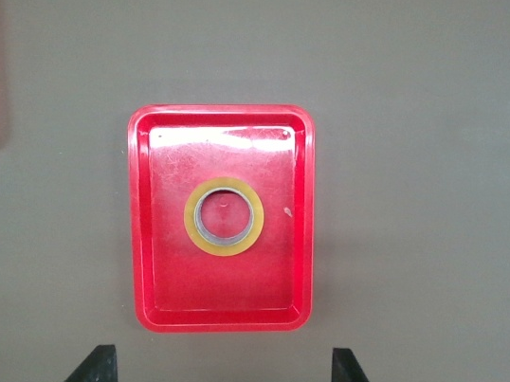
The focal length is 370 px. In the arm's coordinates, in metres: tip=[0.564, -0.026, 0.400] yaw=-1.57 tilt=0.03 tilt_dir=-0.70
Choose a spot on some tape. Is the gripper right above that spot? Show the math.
Tape: pixel (218, 245)
Going straight down, the gripper lands at: (236, 243)
Offset right in the picture ≈ -0.024 m
Offset up in the picture ≈ -0.002 m
Picture right, in the arm's axes = (cos(yaw), sin(yaw)) = (cos(-1.57), sin(-1.57)) = (0.001, -1.000)
Picture up, in the arm's axes = (-sin(yaw), cos(yaw)) = (1.000, 0.001)
Move = offset right × picture right + offset up × picture up = -0.024 × (0.001, -1.000) + (-0.002) × (1.000, 0.001) = (-0.002, 0.024) m
Target = tip + move = (0.564, -0.026) + (-0.002, 0.024) = (0.562, -0.002) m
Distance to move = √((-0.002)² + 0.024²) = 0.024 m
Lined up (within 0.02 m)? 0.024 ≥ 0.02, so no
